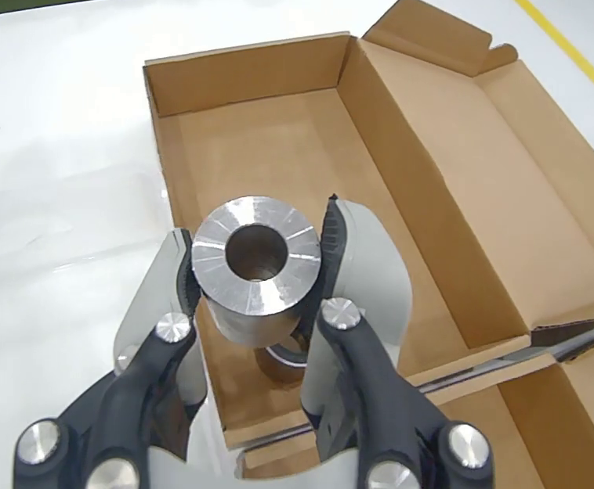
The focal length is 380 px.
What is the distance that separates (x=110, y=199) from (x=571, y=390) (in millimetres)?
335

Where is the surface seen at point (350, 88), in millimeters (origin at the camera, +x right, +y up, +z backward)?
(55, 166, -394)

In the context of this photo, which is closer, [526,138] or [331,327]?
[331,327]

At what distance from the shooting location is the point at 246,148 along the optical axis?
0.372m

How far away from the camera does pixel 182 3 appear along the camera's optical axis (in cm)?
45.9

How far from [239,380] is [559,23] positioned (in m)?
2.139

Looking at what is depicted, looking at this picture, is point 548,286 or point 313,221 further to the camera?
point 313,221

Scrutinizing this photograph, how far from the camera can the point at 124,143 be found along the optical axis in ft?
1.188

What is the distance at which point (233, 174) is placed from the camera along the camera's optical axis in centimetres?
35.7

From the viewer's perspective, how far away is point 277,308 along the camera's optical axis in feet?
0.357

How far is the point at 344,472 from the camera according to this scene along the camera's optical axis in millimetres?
63

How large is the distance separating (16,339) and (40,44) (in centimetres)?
35.0

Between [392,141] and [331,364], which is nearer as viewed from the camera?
[331,364]

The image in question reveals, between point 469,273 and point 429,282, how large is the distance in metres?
0.044

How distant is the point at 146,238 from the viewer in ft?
1.036

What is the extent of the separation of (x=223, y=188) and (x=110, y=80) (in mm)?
195

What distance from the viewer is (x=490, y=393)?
0.300 m

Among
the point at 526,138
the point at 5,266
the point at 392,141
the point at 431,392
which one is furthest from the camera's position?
the point at 526,138

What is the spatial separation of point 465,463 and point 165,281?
82 millimetres

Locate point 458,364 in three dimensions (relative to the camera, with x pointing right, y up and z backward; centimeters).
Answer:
(10.0, -7.5, -24.1)

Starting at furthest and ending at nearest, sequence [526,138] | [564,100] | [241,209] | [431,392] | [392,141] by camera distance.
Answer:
[564,100] > [526,138] > [392,141] > [431,392] > [241,209]

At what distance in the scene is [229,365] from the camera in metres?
0.284

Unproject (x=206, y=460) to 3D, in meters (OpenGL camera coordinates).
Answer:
(-0.064, -0.151, -0.259)
